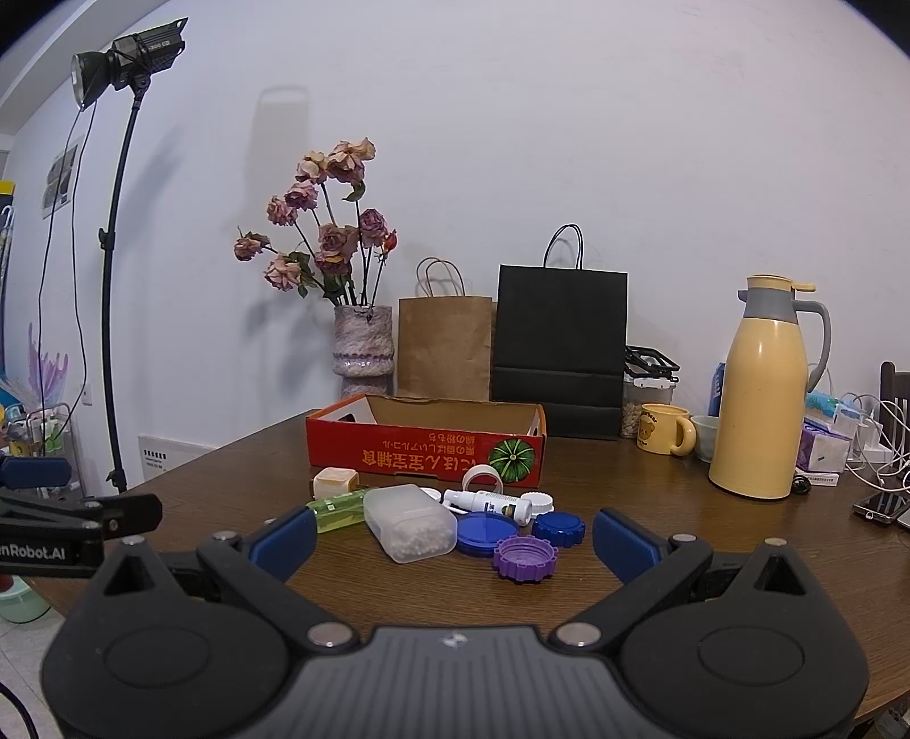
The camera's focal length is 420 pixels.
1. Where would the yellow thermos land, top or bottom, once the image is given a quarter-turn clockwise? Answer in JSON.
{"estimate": "bottom"}
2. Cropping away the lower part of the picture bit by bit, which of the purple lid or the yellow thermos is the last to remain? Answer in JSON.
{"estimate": "the yellow thermos"}
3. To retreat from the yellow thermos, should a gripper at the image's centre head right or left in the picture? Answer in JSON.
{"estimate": "left"}
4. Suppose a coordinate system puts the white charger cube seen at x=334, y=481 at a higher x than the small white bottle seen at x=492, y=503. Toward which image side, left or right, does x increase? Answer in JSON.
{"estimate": "left"}
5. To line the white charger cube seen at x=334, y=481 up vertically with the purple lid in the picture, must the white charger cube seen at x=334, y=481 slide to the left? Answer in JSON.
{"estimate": "no"}
